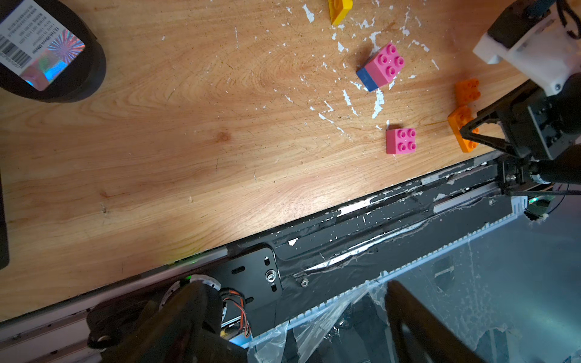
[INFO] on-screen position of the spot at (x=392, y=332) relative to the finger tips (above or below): below
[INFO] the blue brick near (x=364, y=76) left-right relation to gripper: right
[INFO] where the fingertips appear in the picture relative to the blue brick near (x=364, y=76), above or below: below
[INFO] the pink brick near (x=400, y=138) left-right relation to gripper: right
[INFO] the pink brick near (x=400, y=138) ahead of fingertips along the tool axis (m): 0.20
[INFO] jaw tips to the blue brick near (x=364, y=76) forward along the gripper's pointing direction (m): 0.23
